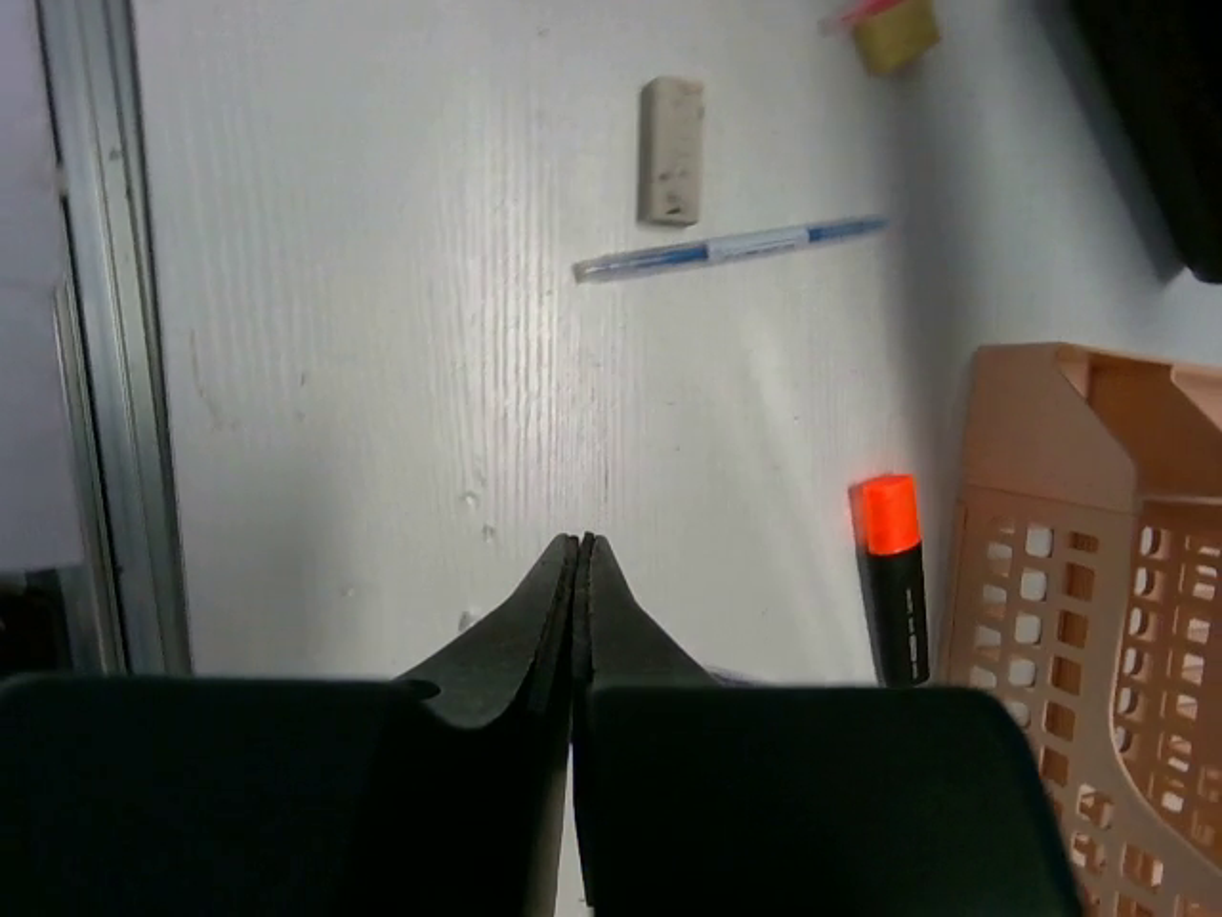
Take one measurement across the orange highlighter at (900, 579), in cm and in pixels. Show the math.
Actual size ≈ 2.5 cm
Opposite edges: (869, 582), (922, 578)
Size in pixels = sqrt((922 - 869)^2 + (582 - 578)^2) = 53 px
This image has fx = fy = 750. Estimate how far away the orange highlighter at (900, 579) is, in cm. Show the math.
Distance from the camera = focal length * actual size / size in pixels = 750 * 2.5 / 53 = 35.4 cm
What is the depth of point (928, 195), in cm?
34.6
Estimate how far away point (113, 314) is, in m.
0.24
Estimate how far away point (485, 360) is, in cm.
28.4
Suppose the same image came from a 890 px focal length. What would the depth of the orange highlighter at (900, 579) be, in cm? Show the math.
Distance from the camera = focal length * actual size / size in pixels = 890 * 2.5 / 53 = 42.0 cm
